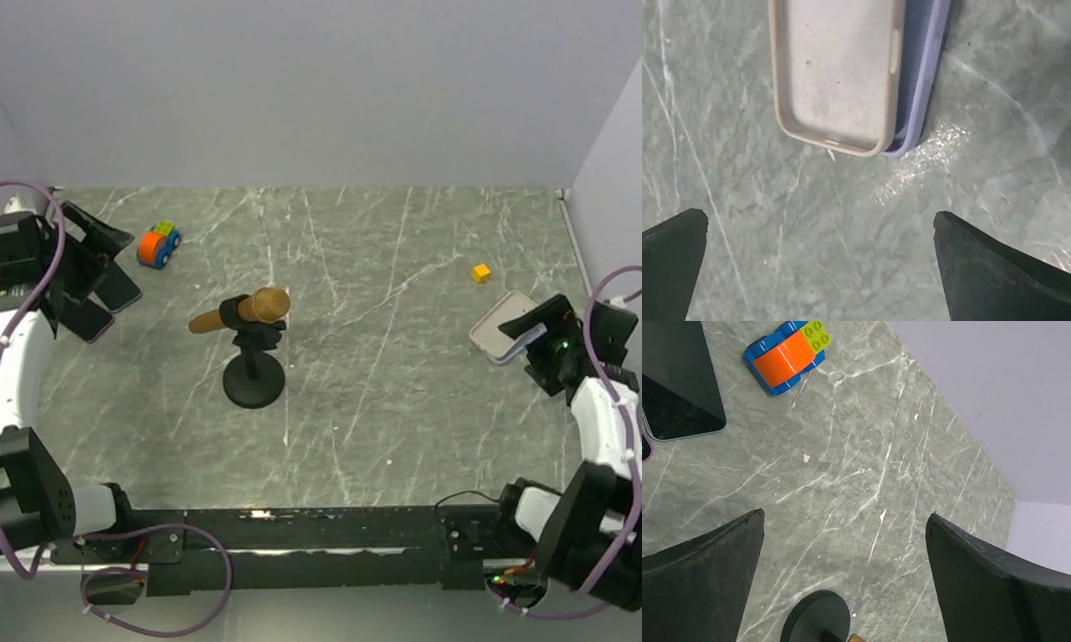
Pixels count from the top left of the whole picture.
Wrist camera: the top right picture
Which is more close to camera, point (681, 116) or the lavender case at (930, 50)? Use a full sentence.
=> Of point (681, 116) and the lavender case at (930, 50), the camera is closer to the lavender case at (930, 50).
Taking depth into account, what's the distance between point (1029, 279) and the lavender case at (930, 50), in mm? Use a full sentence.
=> A string stretched from point (1029, 279) to the lavender case at (930, 50) would measure 130 millimeters.
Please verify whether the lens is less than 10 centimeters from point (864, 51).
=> No
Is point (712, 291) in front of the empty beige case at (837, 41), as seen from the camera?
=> No
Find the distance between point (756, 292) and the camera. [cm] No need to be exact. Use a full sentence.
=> From the lens, point (756, 292) is about 34 centimeters away.
